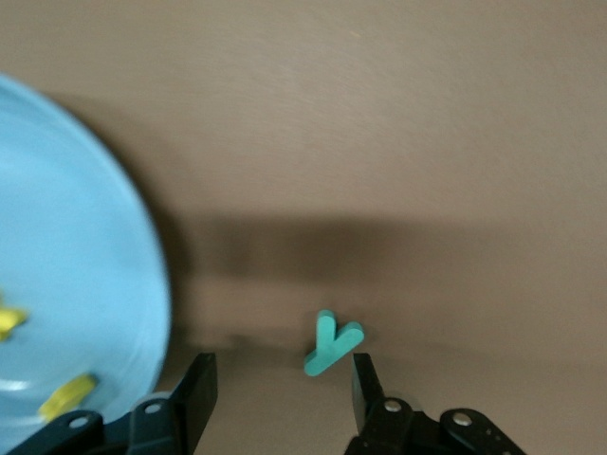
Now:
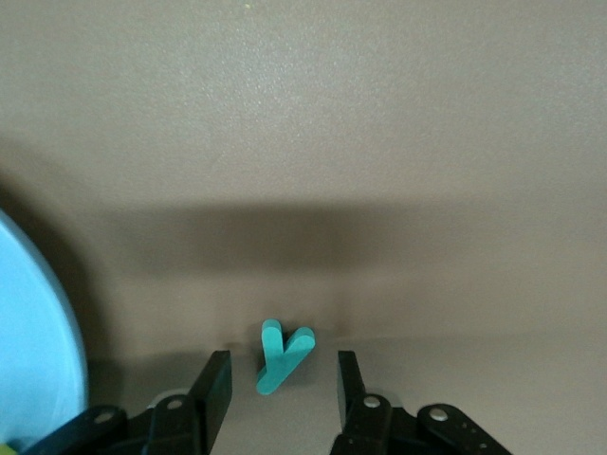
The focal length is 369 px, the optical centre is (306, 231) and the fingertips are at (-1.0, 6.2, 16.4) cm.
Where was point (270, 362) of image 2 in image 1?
[320, 347]
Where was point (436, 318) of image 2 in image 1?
[472, 333]
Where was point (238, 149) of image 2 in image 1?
[322, 156]
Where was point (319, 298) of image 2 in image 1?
[370, 298]
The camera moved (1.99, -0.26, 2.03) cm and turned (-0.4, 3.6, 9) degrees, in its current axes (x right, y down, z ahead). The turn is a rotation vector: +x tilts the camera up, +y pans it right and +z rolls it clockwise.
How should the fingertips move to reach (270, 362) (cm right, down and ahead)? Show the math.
Same point in image 1: (320, 347)
Lens distortion: small
Corrected for the turn = (320, 347) rotated by (0.4, -3.6, -9) degrees = (315, 342)
Shift in x = 315 - 270 = 45 px
Pixels from centre = 315 - 306 = 9 px
Depth = (focal length · move right - pixels from centre · move ahead) / shift = (369 · 1.99 - 9 · 2.03) / 45 = (734.31 - 18.27) / 45 = 716.04 / 45 = 15.9 cm
Right of the camera = (x - centre x) · depth / focal length = (270 - 306) · 15.9 / 369 = -1.6 cm
Down from the camera = (y - centre y) · depth / focal length = (362 - 231) · 15.9 / 369 = 5.6 cm
Offset = (right, down, depth) - fingertips = (-1.6, 5.6, 15.9) - (-1.0, 6.2, 16.4) = (-0.6, -0.6, -0.5) cm
Between the fingers? yes
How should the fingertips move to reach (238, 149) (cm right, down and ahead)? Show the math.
Same point in image 1: (322, 156)
Lens distortion: small
Corrected for the turn = (322, 156) rotated by (0.4, -3.6, -9) degrees = (287, 154)
Shift in x = 287 - 238 = 49 px
Pixels from centre = 287 - 306 = -19 px
Depth = (focal length · move right - pixels from centre · move ahead) / shift = (369 · 1.99 - (-19) · 2.03) / 49 = (734.31 - (-38.57)) / 49 = 772.88 / 49 = 15.8 cm
Right of the camera = (x - centre x) · depth / focal length = (238 - 306) · 15.8 / 369 = -2.9 cm
Down from the camera = (y - centre y) · depth / focal length = (149 - 231) · 15.8 / 369 = -3.5 cm
Offset = (right, down, depth) - fingertips = (-2.9, -3.5, 15.8) - (-1.0, 6.2, 16.4) = (-1.9, -9.7, -0.6) cm
Between the fingers? no
